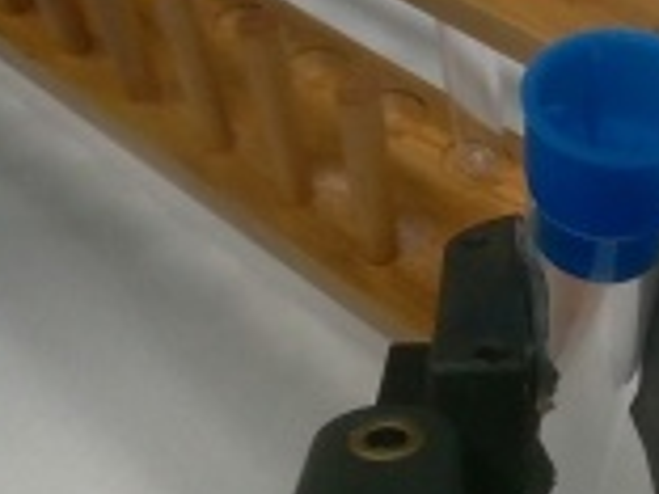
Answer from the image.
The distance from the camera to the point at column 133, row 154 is 28 cm.
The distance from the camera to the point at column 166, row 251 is 26 cm.
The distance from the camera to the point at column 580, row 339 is 8 cm.
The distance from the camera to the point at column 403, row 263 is 23 cm.
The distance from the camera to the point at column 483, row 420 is 7 cm.
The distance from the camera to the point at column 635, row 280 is 7 cm.
